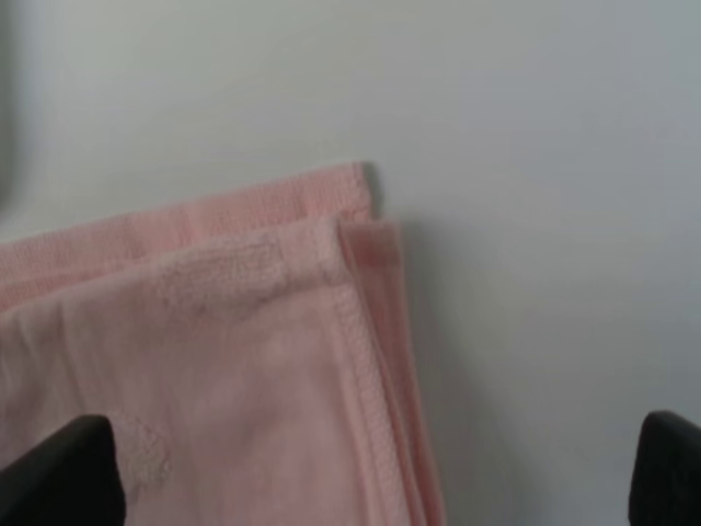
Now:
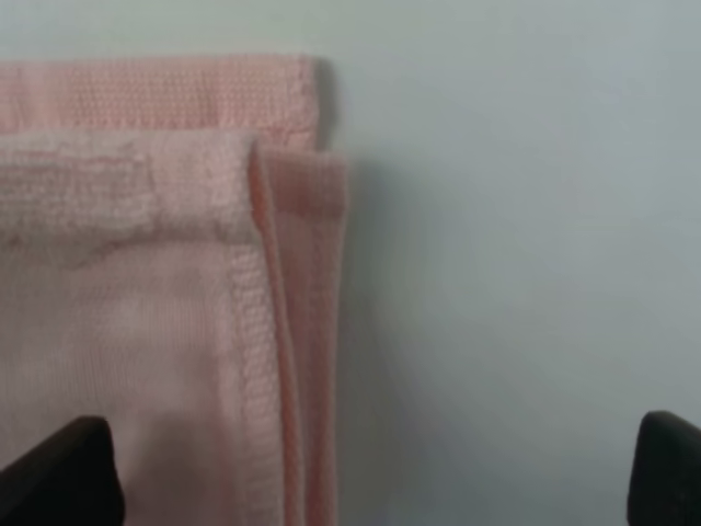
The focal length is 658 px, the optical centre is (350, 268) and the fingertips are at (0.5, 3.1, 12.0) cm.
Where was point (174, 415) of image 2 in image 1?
[315, 412]
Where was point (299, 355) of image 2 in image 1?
[389, 362]
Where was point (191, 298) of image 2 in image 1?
[314, 328]
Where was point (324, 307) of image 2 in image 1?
[399, 326]
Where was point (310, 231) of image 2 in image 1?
[381, 275]
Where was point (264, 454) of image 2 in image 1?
[378, 425]
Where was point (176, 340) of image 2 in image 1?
[309, 359]
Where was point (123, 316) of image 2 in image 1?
[273, 349]
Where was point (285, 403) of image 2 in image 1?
[386, 391]
